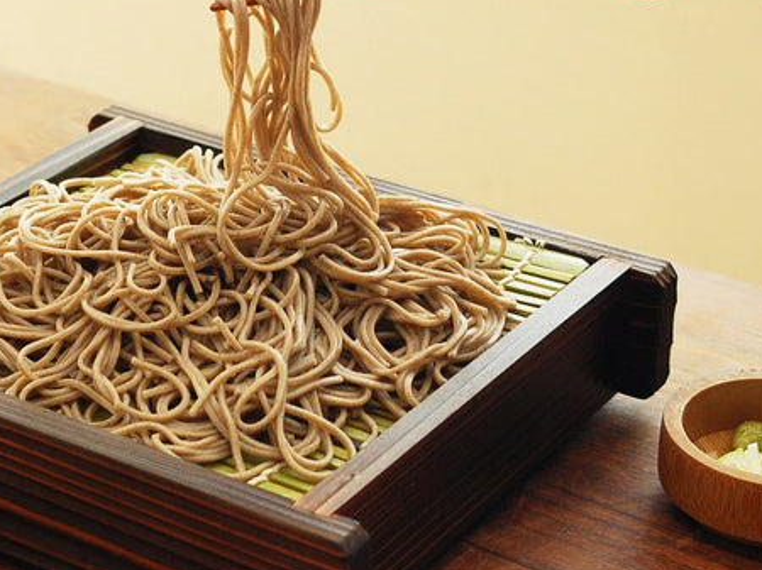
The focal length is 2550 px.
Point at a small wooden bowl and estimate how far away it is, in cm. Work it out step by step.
Location: (715, 479)
Edges: (712, 383), (744, 542)
Size in pixels = sqrt((744 - 712)**2 + (542 - 383)**2) = 162 px
Actual size ~ 4.5 cm
Depth = focal length * actual size / size in pixels = 2550 * 4.5 / 162 = 70.8 cm
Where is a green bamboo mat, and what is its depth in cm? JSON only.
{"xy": [519, 285], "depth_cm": 76.4}
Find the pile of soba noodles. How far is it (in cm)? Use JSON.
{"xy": [224, 279], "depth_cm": 75.1}
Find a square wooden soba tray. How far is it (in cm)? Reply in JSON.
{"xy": [168, 501], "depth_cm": 65.7}
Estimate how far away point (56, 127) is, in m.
0.97
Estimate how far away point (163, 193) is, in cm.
76.9
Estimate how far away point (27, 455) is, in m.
0.68
